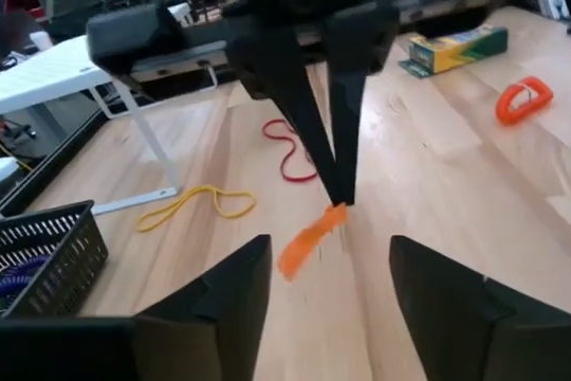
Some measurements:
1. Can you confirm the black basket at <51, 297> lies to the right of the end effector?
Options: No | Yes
No
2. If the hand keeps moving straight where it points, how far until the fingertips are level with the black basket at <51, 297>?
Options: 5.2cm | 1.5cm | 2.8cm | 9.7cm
9.7cm
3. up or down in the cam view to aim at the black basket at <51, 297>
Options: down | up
down
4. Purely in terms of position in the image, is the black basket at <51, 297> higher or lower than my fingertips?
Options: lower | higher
lower
